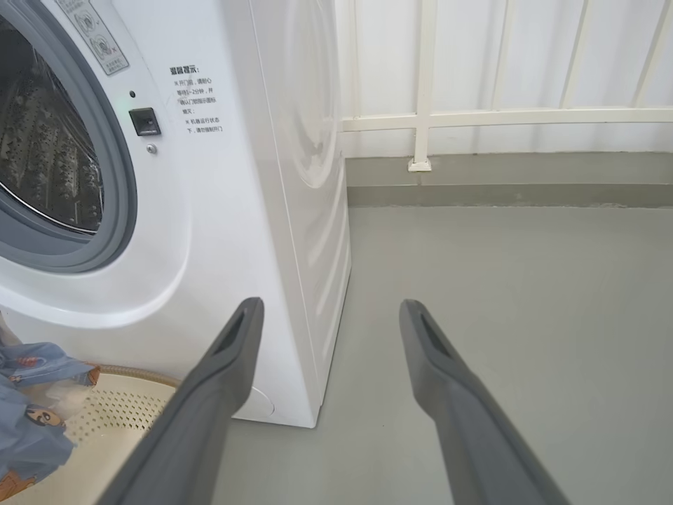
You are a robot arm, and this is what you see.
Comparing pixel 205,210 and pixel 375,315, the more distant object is pixel 375,315.
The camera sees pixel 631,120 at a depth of 88 cm.
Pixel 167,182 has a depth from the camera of 30 cm.
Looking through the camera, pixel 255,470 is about 46 cm away.
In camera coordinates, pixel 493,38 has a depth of 87 cm.
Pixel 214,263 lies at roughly 32 cm from the camera.
